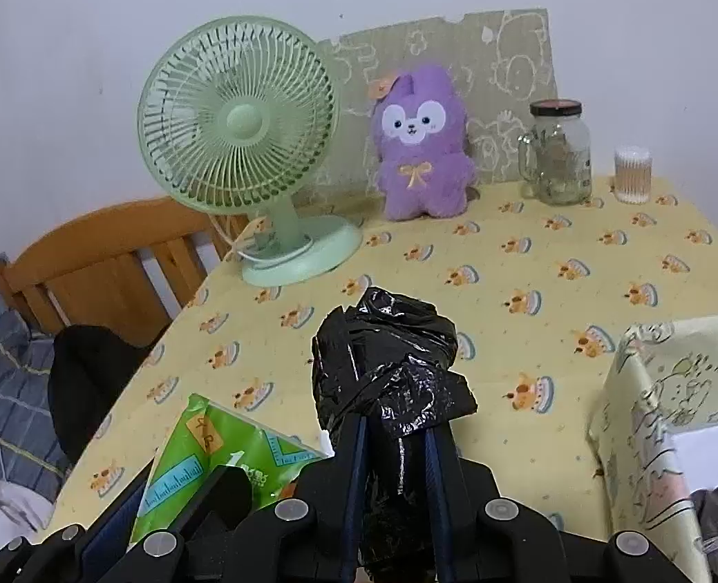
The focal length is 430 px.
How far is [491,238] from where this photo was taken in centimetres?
49.2

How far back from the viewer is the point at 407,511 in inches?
4.03

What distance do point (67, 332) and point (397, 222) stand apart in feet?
2.238

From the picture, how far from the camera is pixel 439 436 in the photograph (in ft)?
0.336

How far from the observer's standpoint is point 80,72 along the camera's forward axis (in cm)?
63.5

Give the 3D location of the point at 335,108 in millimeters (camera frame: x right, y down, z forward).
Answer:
(-28, -201, 436)

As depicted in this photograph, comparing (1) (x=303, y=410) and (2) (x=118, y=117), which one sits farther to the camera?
(2) (x=118, y=117)

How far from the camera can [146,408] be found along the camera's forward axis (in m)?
0.380

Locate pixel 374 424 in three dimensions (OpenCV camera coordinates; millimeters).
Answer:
(4, 37, 114)

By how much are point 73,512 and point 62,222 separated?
2.658 ft

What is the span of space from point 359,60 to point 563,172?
1.114 feet

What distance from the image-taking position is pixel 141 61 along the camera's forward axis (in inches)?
24.22

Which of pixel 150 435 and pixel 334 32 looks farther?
pixel 334 32

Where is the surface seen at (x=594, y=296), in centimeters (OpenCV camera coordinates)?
(21.7, 0.2, 35.2)

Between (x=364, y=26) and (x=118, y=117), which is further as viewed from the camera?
(x=118, y=117)

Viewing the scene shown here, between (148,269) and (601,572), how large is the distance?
951 millimetres

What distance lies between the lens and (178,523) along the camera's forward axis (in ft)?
0.295

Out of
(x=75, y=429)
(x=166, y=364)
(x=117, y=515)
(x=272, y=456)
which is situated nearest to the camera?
(x=117, y=515)

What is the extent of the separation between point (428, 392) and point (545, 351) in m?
0.238

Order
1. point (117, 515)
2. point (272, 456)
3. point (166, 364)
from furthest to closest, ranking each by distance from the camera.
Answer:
1. point (166, 364)
2. point (272, 456)
3. point (117, 515)

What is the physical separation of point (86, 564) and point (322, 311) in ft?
1.222

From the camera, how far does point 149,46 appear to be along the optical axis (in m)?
0.599

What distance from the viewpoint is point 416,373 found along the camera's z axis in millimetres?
119
